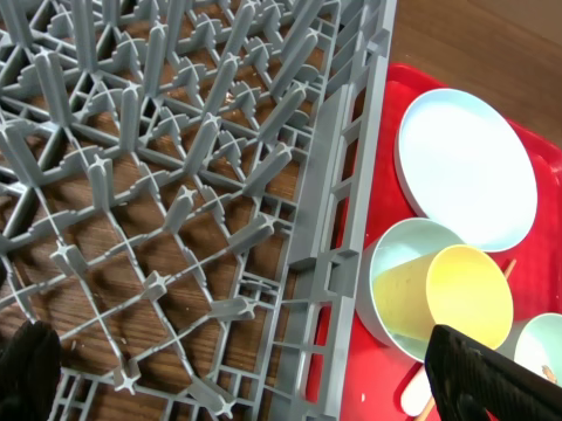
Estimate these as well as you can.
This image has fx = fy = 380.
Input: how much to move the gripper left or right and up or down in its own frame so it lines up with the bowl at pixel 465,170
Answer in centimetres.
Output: It's 24.5 centimetres to the right and 7.0 centimetres down in the gripper's frame.
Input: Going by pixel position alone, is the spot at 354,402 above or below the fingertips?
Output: The spot at 354,402 appears below the fingertips in the photo.
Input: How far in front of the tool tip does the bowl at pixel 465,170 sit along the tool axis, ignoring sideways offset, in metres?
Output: Something like 0.324 metres.
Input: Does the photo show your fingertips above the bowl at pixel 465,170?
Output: No.
